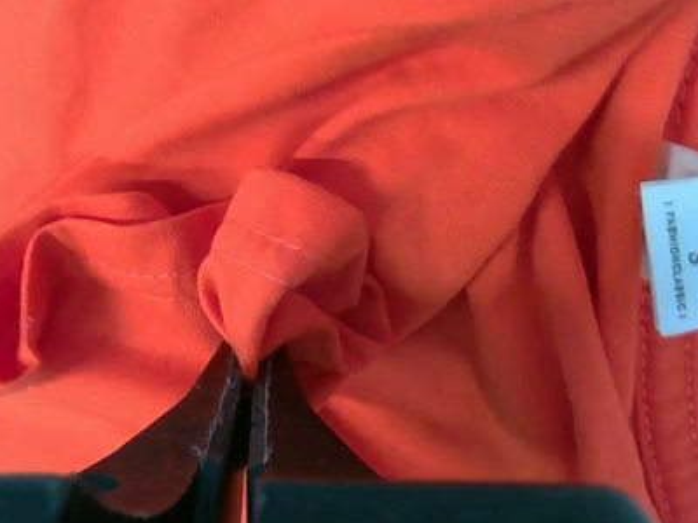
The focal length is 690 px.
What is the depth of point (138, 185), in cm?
16.3
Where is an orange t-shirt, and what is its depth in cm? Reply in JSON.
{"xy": [283, 264], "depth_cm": 12.6}
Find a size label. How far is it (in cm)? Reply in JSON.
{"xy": [684, 239], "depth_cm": 10.8}
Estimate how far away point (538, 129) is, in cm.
11.9
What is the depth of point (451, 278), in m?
0.135
